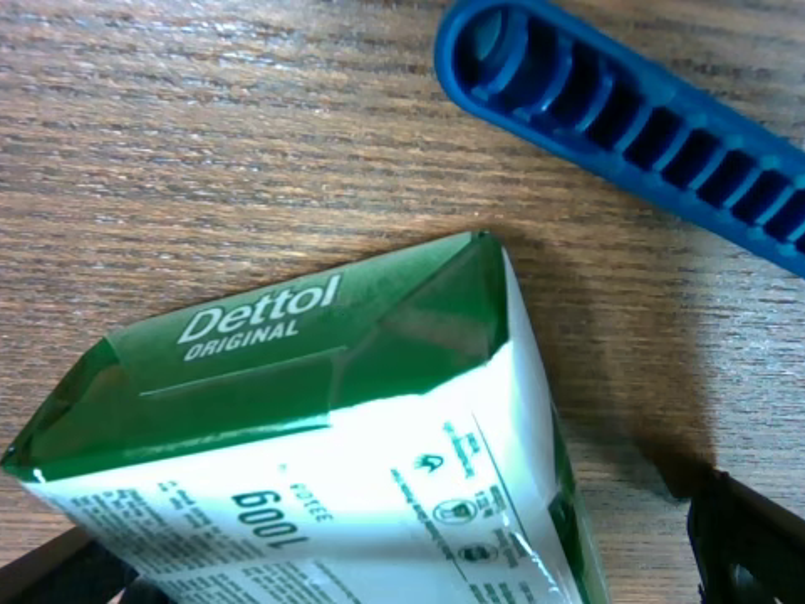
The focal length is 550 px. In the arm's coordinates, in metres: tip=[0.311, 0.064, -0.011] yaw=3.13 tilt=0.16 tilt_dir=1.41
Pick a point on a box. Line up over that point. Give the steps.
Box: at (296, 443)
Where the gripper would land: (445, 483)
Offset right in the image: about -0.014 m
Offset up in the image: about 0.041 m
Image right, in the arm's axes = (cos(yaw), sin(yaw)) = (cos(3.13), sin(3.13)) = (-1.000, 0.012)
Image up, in the arm's axes = (-sin(yaw), cos(yaw)) = (-0.012, -1.000)
Move = offset right * image right + offset up * image up = -0.014 * (-1.000, 0.012) + 0.041 * (-0.012, -1.000) = (0.014, -0.041) m
Target = tip + move = (0.311, 0.064) + (0.014, -0.041) = (0.325, 0.023) m
Length of the move = sqrt(0.014^2 + (-0.041)^2) = 0.043 m
Lined up already (within 0.02 m)? 0.043 >= 0.02, so no
